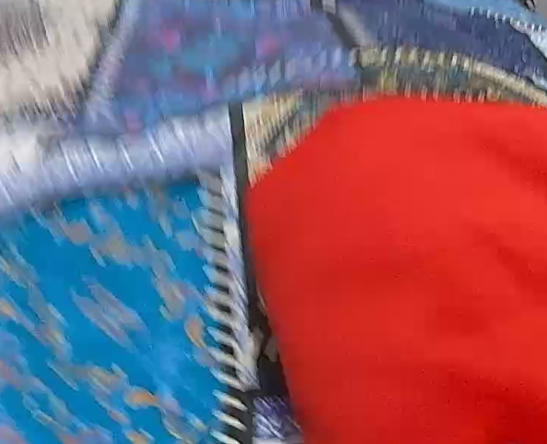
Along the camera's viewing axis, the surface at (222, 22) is 436 mm out.
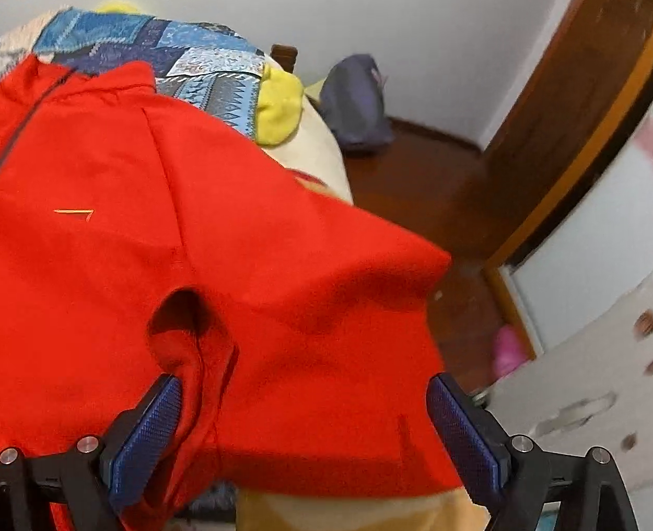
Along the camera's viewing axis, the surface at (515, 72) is 1459 mm out.
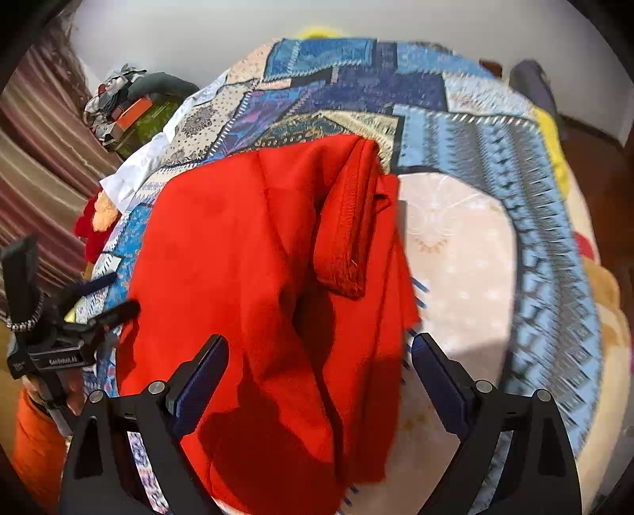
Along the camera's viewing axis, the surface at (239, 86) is 453 mm out.
